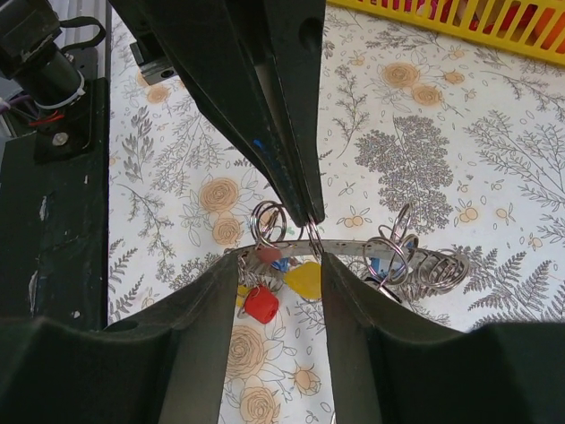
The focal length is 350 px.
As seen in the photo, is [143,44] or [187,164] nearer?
[143,44]

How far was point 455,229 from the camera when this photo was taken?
294mm

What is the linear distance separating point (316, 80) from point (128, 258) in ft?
0.896

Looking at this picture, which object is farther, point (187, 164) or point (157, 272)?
point (187, 164)

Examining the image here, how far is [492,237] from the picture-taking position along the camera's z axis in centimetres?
28.7

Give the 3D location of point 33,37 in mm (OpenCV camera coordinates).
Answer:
(-249, -175, 349)

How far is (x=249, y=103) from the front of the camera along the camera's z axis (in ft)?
0.375

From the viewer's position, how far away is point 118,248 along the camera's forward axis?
33.1cm

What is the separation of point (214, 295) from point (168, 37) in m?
0.070

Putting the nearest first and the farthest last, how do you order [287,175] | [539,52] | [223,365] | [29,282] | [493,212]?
[223,365]
[287,175]
[493,212]
[29,282]
[539,52]

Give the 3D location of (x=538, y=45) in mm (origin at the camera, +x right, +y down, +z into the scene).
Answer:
(255, -166, 349)

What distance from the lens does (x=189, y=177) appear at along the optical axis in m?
0.360

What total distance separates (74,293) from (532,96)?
1.570ft

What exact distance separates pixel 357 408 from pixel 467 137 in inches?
12.88

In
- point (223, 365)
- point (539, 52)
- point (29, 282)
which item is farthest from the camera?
point (539, 52)

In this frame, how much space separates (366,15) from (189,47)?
0.423m

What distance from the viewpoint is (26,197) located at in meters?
0.379

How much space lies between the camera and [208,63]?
0.102 m

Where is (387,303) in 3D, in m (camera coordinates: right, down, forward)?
(0.027, 0.024, 0.091)

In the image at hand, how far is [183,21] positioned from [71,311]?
0.304 metres

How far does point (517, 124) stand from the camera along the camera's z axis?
336 millimetres

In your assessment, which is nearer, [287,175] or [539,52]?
[287,175]

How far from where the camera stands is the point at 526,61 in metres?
0.371
